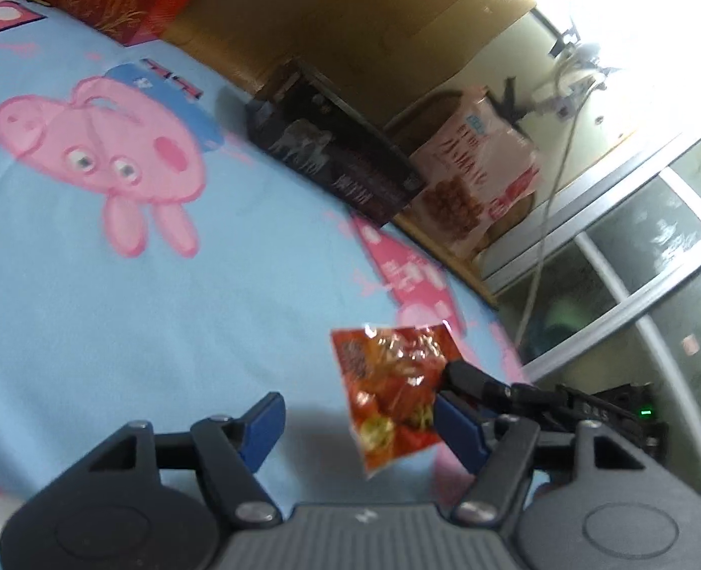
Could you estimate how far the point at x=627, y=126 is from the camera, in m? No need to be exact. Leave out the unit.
0.59
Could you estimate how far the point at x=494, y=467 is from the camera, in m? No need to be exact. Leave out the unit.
0.07
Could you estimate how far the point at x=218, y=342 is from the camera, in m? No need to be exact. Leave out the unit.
0.17
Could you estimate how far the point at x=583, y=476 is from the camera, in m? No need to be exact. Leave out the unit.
0.06
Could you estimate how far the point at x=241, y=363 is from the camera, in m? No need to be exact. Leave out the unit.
0.17
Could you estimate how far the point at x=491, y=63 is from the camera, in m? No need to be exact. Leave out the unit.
0.49
